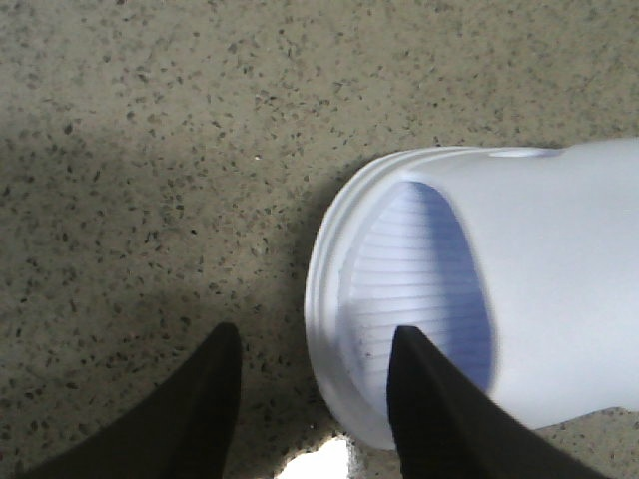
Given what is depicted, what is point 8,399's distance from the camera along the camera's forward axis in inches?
5.32

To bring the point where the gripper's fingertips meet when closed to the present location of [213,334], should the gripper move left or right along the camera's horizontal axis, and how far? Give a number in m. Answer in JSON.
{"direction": "left", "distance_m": 0.022}

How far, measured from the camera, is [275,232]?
0.557 ft

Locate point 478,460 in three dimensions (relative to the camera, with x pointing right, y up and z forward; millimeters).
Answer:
(21, -32, 66)

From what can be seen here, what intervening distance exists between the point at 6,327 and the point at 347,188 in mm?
107

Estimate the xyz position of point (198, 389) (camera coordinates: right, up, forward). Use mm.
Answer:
(-20, -28, 81)

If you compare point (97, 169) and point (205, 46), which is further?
point (205, 46)

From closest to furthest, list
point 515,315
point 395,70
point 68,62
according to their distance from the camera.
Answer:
point 515,315
point 68,62
point 395,70

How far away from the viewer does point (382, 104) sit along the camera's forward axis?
0.643ft

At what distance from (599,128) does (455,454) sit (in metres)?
0.207

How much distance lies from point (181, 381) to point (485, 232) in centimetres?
9.9

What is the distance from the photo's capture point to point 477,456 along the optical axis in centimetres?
6.7

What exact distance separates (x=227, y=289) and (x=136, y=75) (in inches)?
3.09

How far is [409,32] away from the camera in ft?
0.684

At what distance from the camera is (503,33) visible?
0.225m

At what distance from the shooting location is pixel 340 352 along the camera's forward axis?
13.7 cm

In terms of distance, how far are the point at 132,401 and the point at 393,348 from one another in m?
0.082

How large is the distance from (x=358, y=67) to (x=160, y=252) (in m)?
0.105

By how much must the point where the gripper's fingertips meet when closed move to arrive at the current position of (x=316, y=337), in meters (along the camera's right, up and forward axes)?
(-0.001, 0.000, 0.022)

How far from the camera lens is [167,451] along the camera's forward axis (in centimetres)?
6.5

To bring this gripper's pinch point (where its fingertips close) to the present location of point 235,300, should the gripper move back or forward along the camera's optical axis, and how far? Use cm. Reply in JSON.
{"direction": "forward", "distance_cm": 4.4}

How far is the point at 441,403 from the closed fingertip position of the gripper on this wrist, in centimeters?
4.1

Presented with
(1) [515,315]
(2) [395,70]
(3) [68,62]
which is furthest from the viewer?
(2) [395,70]

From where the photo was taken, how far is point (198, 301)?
157 mm

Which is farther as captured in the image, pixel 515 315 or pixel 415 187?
pixel 415 187

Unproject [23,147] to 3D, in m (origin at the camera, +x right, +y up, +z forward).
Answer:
(-0.090, 0.022, 0.151)

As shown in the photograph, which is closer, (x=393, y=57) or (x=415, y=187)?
(x=415, y=187)
